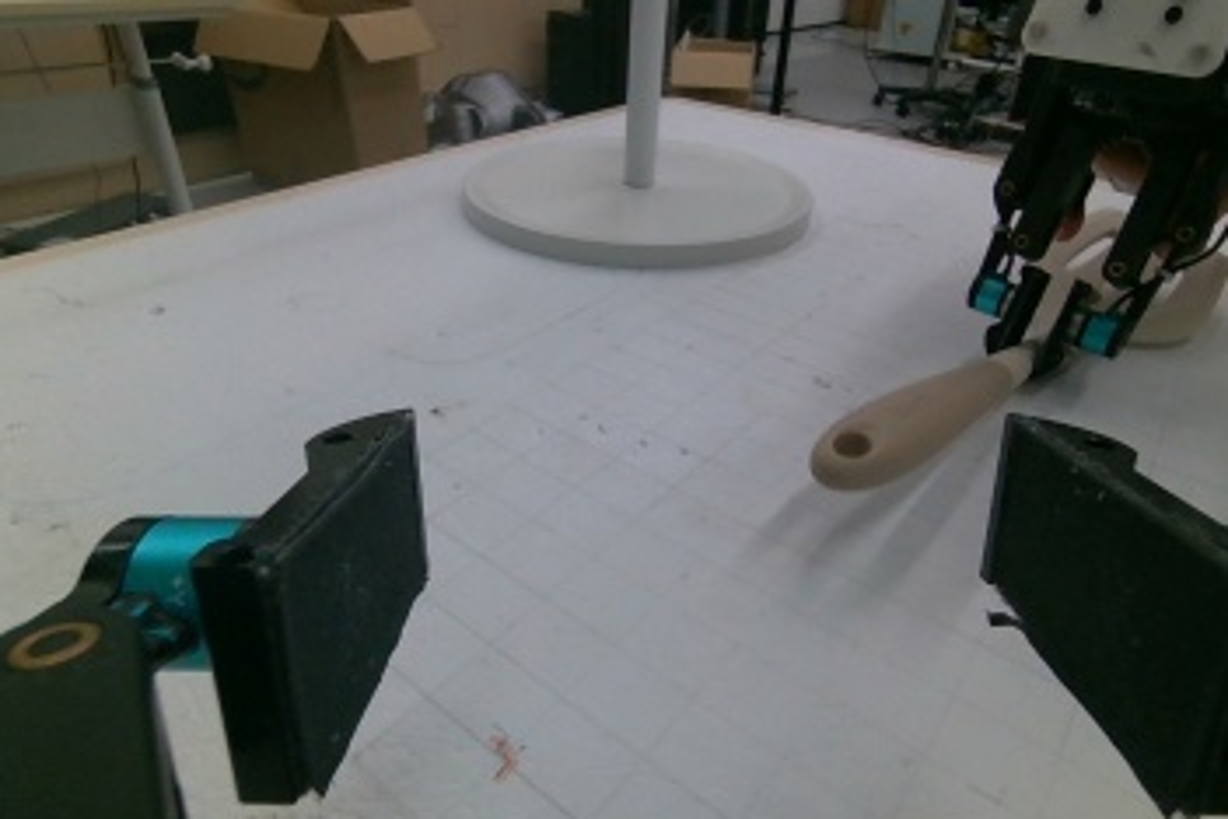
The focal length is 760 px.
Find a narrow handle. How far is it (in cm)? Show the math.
Pixel: (893, 432)
Edge pixels: (907, 385), (941, 446)
Apparent size = sqrt((941 - 907)^2 + (446 - 385)^2) = 70 px
Physical size ≈ 2.2 cm
Distance from the camera = focal length * physical size / apparent size = 760 * 2.2 / 70 = 23.9 cm
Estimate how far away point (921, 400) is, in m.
0.236
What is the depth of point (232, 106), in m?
2.321
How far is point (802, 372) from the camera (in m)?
0.302
